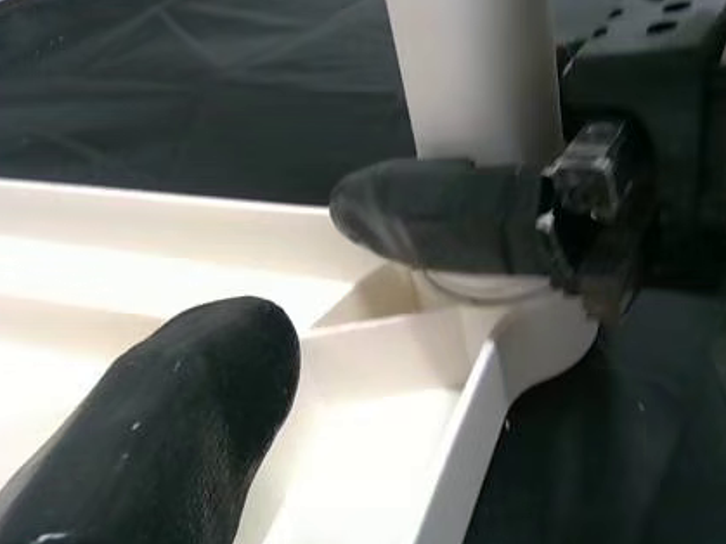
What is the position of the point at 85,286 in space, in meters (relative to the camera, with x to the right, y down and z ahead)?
(-0.087, 0.005, 0.234)

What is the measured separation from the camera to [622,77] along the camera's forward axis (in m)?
0.125

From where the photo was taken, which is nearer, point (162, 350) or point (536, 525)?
point (162, 350)

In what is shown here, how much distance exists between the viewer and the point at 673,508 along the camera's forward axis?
0.503ft

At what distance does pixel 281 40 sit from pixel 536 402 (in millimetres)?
278

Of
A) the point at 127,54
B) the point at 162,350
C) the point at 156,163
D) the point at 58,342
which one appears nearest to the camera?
the point at 162,350

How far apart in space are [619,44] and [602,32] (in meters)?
0.011

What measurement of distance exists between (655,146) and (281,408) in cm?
8.2

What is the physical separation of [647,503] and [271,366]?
108 mm

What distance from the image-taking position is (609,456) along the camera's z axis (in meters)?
0.167

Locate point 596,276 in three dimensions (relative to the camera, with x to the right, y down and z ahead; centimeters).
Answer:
(4.2, 0.1, 12.5)

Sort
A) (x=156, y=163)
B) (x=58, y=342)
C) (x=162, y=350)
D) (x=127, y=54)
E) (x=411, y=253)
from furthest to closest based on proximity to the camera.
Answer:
(x=127, y=54), (x=156, y=163), (x=58, y=342), (x=411, y=253), (x=162, y=350)

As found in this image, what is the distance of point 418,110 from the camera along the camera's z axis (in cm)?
16.0

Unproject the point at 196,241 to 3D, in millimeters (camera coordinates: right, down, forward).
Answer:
(-51, -9, 226)

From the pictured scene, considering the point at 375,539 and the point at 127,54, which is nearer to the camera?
the point at 375,539

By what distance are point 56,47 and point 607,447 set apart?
416 millimetres

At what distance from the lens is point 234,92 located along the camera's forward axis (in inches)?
13.93

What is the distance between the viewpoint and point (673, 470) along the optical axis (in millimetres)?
160

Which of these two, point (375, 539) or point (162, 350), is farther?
point (375, 539)

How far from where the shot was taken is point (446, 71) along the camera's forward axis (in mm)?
148

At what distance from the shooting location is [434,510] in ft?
0.462

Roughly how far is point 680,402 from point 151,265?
165 millimetres

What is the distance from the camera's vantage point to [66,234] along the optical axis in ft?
0.827
